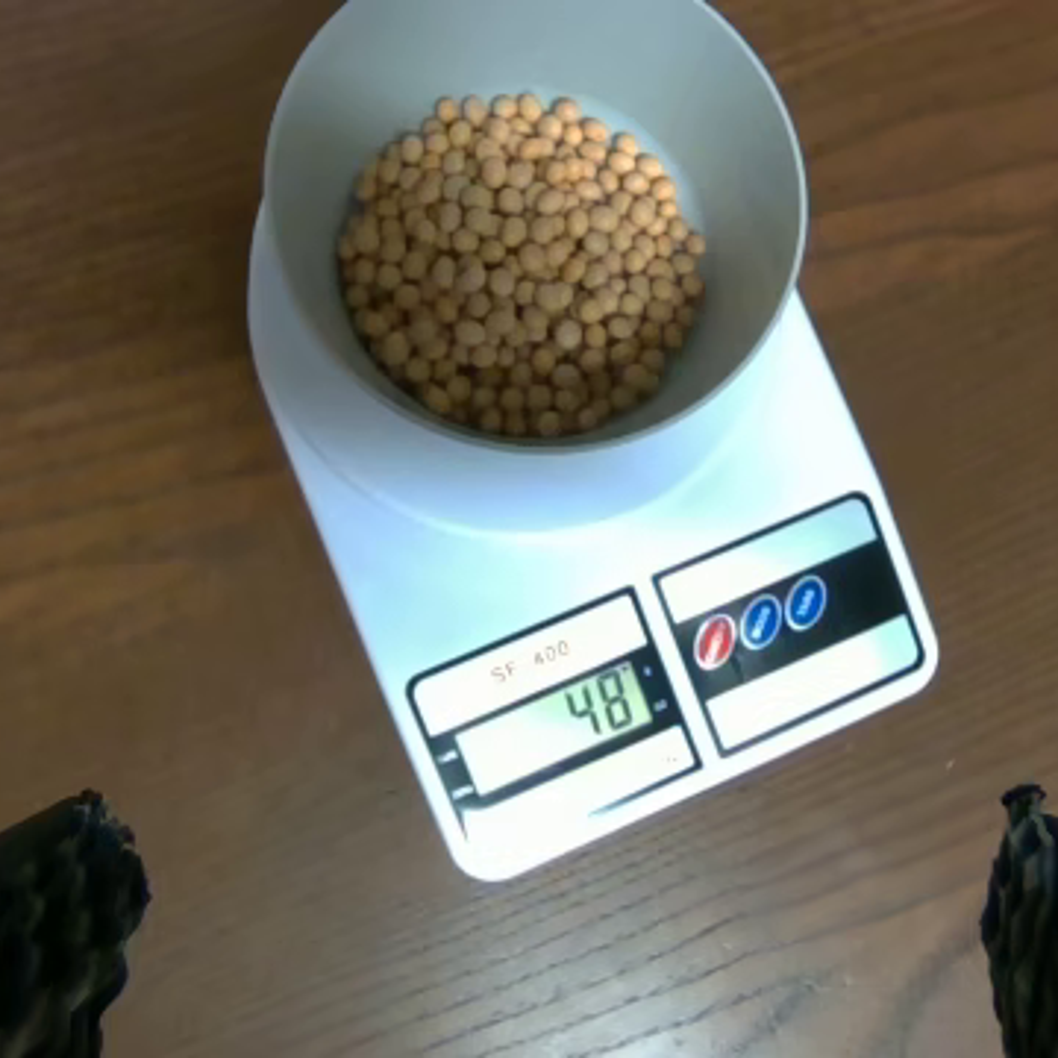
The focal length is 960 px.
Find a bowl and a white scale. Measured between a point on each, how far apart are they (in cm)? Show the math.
Bowl: pixel (659, 69), depth ≈ 23.5 cm
White scale: pixel (639, 601), depth ≈ 26.5 cm
Offset in the image plane ≈ 13.3 cm
Depth offset = 26.5 − 23.5 = 3.0 cm
Total distance = √(offset in the image plane² + depth offset²) = √(13.3² + 3.0²) = 13.6 cm
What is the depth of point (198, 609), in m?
0.272
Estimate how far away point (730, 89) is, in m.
0.226
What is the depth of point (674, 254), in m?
0.254
